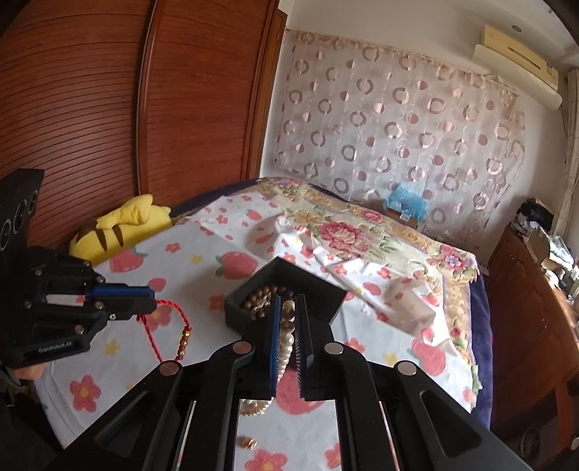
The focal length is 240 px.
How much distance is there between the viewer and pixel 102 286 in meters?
0.139

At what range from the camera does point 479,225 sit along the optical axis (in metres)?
1.555

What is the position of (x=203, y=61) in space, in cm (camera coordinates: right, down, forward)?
(-38.1, -78.6, 79.5)

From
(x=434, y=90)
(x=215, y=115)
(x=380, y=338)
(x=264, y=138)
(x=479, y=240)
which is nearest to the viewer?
(x=380, y=338)

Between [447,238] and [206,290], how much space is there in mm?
2072

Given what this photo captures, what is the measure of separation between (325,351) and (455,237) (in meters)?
2.194

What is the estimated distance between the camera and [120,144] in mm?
692

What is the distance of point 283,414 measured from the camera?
21.7 centimetres

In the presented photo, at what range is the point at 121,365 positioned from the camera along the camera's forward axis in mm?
215

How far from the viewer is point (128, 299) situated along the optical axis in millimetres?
143

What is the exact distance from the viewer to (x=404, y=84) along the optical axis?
1.486m

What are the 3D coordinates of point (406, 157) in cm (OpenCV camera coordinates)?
(100.2, -67.3, 176.0)

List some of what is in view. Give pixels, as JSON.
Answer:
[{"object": "red cord bracelet", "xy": [174, 330]}, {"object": "small gold ring", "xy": [248, 442]}]

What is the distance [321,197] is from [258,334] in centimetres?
143.6

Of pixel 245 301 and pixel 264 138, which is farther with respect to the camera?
pixel 264 138

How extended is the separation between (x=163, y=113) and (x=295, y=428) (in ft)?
3.482

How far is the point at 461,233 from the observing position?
5.486ft

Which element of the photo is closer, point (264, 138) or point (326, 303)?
point (326, 303)
